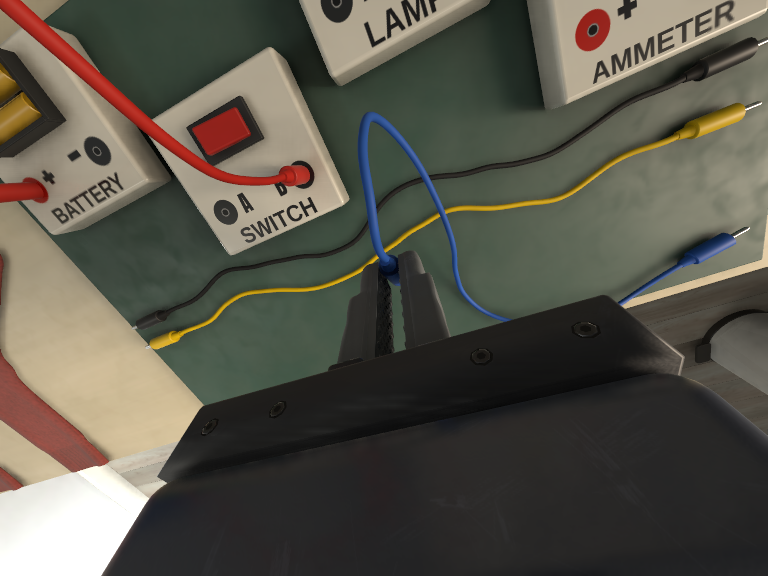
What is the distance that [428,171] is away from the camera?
0.696 ft

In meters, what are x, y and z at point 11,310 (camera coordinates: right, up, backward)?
(-0.398, -0.024, -0.296)

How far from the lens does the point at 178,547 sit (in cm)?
4.9

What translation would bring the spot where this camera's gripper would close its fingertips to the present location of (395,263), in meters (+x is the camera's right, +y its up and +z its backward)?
(0.000, 0.004, 0.013)

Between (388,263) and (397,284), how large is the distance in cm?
3.0

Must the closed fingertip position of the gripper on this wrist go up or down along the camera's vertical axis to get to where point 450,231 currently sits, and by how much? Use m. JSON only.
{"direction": "up", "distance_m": 0.031}

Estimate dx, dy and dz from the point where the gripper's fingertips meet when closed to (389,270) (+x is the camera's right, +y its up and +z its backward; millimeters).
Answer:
(-3, 0, 14)

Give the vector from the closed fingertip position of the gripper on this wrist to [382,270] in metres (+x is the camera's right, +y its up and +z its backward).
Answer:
(-0.007, 0.000, 0.011)

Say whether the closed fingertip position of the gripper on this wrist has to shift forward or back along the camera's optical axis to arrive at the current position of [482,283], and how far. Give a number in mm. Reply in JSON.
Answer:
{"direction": "forward", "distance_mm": 92}

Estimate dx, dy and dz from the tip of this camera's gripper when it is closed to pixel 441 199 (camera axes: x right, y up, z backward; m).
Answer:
(0.040, 0.062, -0.064)

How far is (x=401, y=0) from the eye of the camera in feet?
0.502

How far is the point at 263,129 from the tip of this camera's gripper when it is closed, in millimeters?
131

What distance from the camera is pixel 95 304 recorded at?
11.33 inches

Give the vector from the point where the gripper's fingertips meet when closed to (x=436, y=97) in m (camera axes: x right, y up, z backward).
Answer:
(0.031, 0.123, -0.036)

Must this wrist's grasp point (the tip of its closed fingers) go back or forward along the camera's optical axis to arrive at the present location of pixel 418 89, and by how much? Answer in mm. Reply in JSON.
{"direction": "forward", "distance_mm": 35}

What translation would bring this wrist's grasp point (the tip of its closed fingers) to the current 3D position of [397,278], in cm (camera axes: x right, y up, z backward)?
(0.2, -0.3, 0.4)

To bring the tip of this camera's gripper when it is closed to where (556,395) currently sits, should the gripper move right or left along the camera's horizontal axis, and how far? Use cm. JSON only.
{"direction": "right", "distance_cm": 2.4}

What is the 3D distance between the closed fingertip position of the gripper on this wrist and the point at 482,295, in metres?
0.129
